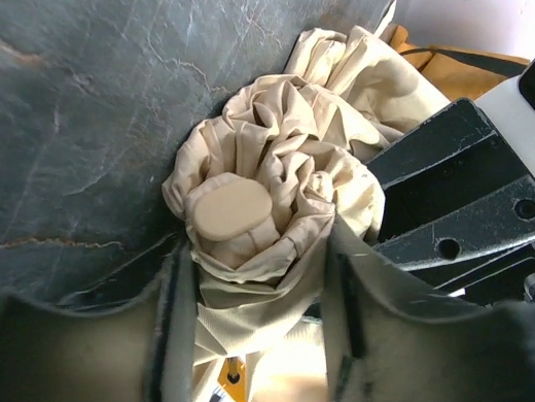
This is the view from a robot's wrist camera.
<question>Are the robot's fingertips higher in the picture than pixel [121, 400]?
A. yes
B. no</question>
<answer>A.</answer>
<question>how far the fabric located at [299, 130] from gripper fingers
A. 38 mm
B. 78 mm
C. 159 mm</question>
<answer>A.</answer>
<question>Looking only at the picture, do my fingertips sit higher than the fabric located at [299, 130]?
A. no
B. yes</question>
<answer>A.</answer>
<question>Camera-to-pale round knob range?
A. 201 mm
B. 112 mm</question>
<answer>B.</answer>
